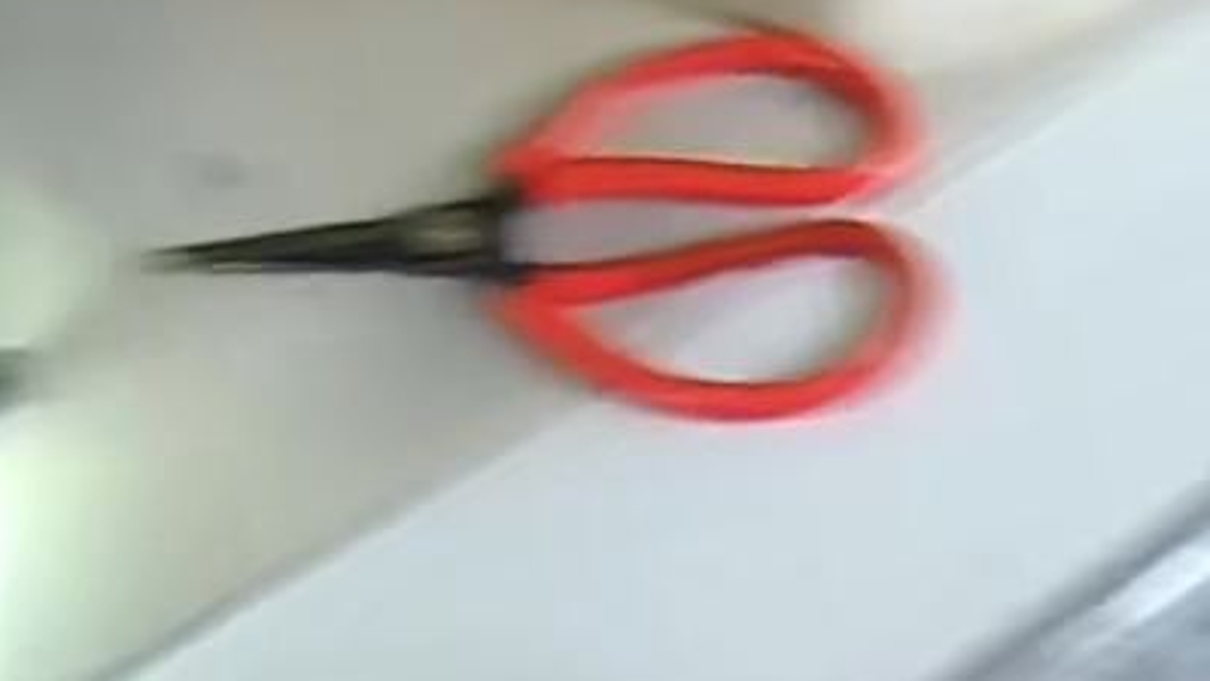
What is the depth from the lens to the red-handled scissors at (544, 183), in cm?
39.1
